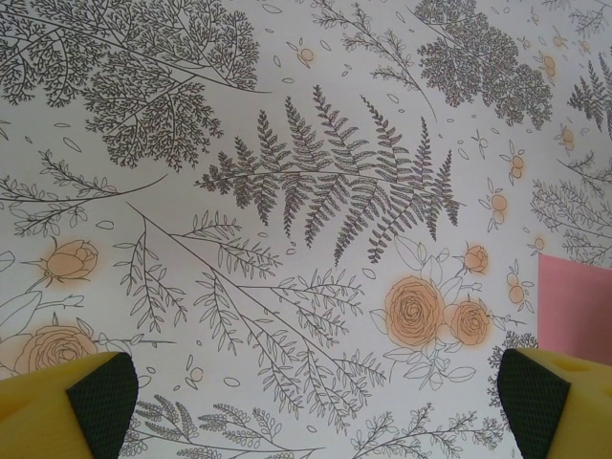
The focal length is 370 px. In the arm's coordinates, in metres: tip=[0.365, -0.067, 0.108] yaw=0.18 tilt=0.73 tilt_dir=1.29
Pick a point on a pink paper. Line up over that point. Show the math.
Pink paper: pixel (575, 291)
Going straight down, the gripper lands at: (244, 337)
Offset right in the image: about 0.233 m
Offset up in the image: about 0.020 m
Image right, in the arm's axes = (cos(yaw), sin(yaw)) = (cos(0.18), sin(0.18)) = (0.984, 0.179)
Image up, in the arm's axes = (-sin(yaw), cos(yaw)) = (-0.179, 0.984)
Move = offset right * image right + offset up * image up = 0.233 * (0.984, 0.179) + 0.020 * (-0.179, 0.984) = (0.226, 0.061) m
New position = tip + move = (0.365, -0.067) + (0.226, 0.061) = (0.591, -0.006) m
Length of the move = sqrt(0.226^2 + 0.061^2) = 0.234 m
Lined up already (within 0.02 m)? 0.234 >= 0.02, so no
